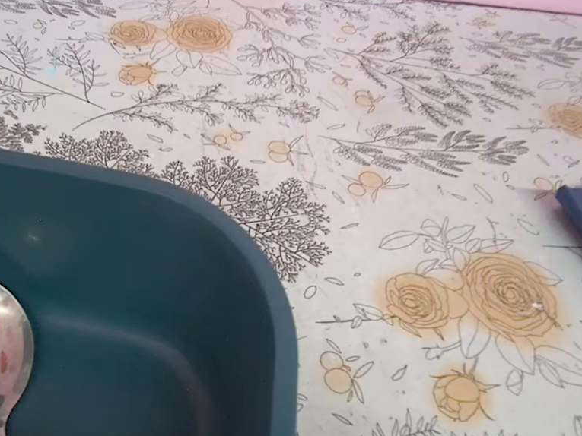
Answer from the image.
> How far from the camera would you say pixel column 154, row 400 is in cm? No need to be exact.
That's 16 cm.
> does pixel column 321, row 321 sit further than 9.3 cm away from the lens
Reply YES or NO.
YES.
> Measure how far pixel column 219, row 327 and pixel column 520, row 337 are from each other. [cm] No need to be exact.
I'd say 13 cm.
